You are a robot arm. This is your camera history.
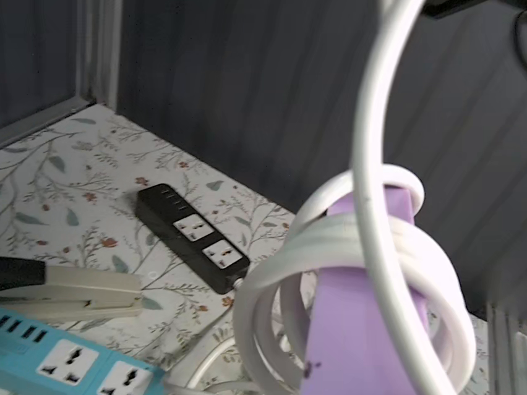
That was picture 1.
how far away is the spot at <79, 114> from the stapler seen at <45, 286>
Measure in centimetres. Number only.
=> 33.7
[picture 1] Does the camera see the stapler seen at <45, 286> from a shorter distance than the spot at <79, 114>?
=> Yes
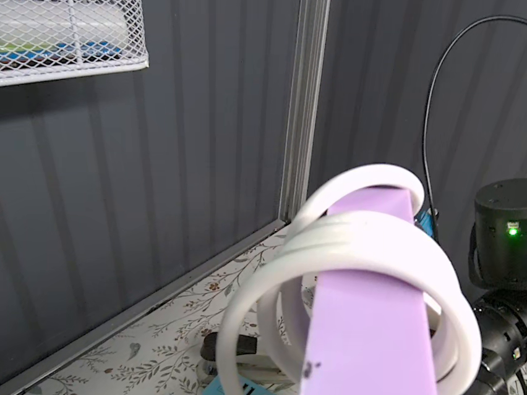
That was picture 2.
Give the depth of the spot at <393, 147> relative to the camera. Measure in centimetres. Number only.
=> 70.0
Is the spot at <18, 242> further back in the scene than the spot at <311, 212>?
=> Yes
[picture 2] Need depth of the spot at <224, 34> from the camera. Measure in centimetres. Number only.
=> 62.5
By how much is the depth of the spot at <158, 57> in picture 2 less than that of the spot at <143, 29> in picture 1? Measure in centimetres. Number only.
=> 13.2
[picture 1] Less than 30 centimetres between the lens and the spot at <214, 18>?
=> No
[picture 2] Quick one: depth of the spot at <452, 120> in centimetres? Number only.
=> 61.7
